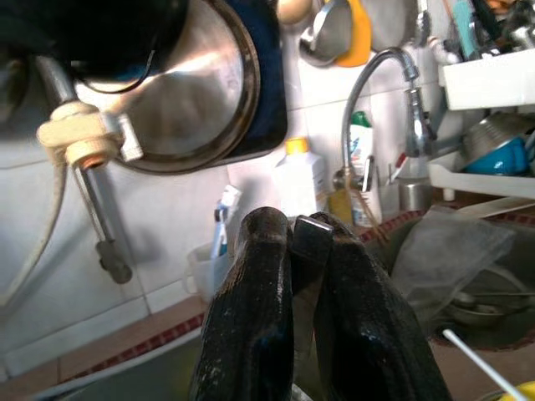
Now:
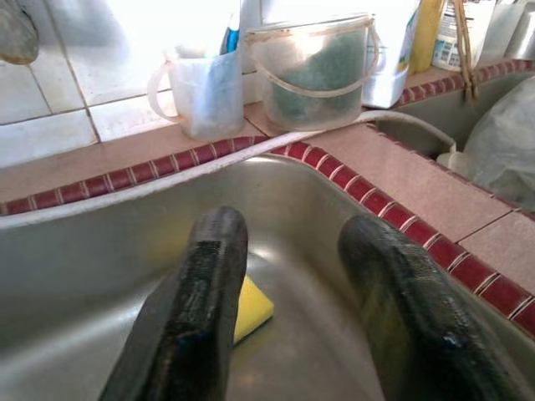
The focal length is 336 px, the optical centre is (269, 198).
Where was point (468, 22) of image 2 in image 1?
[365, 200]
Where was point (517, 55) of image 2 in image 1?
[410, 208]
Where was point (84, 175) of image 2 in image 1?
[146, 336]
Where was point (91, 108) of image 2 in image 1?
[147, 294]
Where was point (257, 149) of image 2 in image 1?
hidden
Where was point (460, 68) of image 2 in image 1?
[371, 225]
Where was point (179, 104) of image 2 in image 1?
[198, 285]
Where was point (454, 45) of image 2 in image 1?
[363, 213]
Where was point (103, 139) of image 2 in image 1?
[152, 312]
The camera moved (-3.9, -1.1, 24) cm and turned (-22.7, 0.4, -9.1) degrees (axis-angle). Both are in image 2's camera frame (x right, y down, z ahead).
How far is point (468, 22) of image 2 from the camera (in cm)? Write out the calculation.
Same point in image 1: (365, 200)
Lens distortion: small
Without the rotation = (365, 200) rotated by (22.7, -0.4, 9.1) degrees = (379, 77)
Parallax in x = 379 − 468 = -89 px
Pixels from centre = 379 − 269 = 110 px
Depth = (focal length × move right − pixels from centre × move ahead) ÷ parallax = (336 × (-3.9) − 110 × 24) ÷ (-89) = (-1310.4 − 2640) ÷ (-89) = -3950.4 ÷ (-89) = 44.4 cm
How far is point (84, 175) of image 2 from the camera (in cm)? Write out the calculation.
Same point in image 1: (146, 336)
Lens distortion: small
Without the rotation = (146, 336) rotated by (22.7, -0.4, 9.1) degrees = (143, 177)
Parallax in x = 143 − 84 = 59 px
Pixels from centre = 143 − 269 = -126 px
Depth = (focal length × move right − pixels from centre × move ahead) ÷ parallax = (336 × (-3.9) − (-126) × 24) ÷ 59 = (-1310.4 − (-3024)) ÷ 59 = 1713.6 ÷ 59 = 29.0 cm
